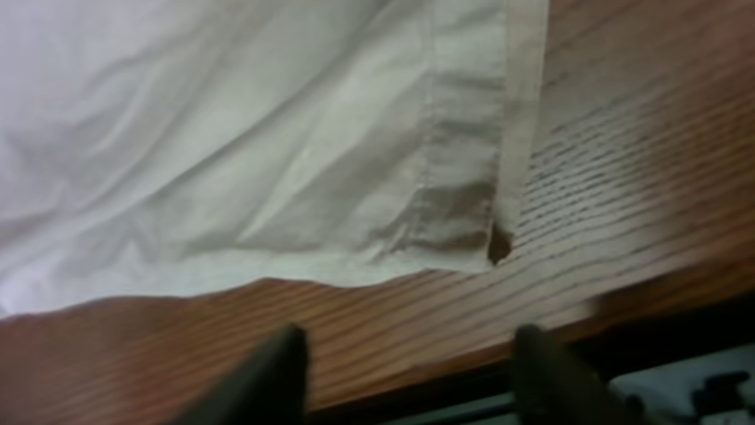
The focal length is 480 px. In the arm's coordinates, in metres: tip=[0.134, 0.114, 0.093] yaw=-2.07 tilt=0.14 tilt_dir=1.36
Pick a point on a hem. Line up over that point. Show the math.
Hem: at (456, 177)
Where the gripper would land: (442, 160)
Gap right in the image ≈ 0.006 m
Gap up in the image ≈ -0.004 m
Image right, in the arm's axes = (cos(yaw), sin(yaw)) = (cos(-2.07), sin(-2.07)) = (-0.479, -0.878)
Image up, in the arm's axes = (-sin(yaw), cos(yaw)) = (0.878, -0.479)
Move = gap right × image right + gap up × image up = 0.006 × (-0.479, -0.878) + (-0.004) × (0.878, -0.479) = (-0.006, -0.003) m
Target = tip + move = (0.134, 0.114) + (-0.006, -0.003) = (0.128, 0.111) m
Distance to move = √((-0.006)² + (-0.003)²) = 0.007 m
Lined up to begin with (within 0.02 m)? 0.007 < 0.02, so yes
